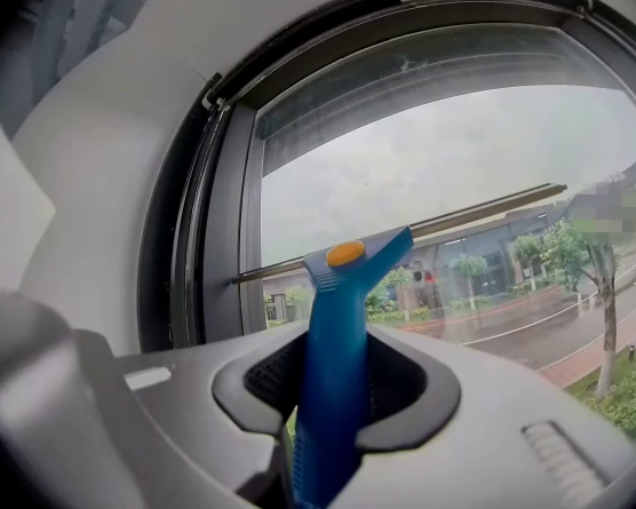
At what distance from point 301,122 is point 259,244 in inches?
8.45

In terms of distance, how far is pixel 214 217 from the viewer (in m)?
0.210

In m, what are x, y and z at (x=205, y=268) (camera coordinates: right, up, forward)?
(-0.133, -0.017, 0.189)

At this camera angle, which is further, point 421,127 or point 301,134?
point 301,134

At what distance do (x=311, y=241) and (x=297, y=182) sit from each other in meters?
0.092

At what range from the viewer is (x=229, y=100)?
22.3cm

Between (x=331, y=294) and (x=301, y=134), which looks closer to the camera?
(x=331, y=294)

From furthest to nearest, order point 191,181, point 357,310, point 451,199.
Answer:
point 191,181
point 451,199
point 357,310

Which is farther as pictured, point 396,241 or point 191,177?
point 191,177

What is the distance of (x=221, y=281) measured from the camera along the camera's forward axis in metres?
0.204

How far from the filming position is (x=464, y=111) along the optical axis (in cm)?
11.9

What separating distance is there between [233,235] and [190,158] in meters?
0.144

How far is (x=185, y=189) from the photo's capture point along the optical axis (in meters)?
0.188

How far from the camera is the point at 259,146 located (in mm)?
292

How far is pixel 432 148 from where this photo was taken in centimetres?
14.3

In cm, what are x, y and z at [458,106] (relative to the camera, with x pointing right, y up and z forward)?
(16.3, 17.6, 12.2)

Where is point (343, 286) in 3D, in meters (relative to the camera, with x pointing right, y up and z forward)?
(0.014, -0.018, 0.093)

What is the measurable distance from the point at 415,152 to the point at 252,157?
274mm

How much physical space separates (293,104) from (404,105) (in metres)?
0.209

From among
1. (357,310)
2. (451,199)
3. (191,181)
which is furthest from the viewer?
(191,181)

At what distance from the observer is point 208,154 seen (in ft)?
0.704

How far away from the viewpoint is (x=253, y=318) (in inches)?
9.17

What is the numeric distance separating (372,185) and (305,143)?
138 millimetres
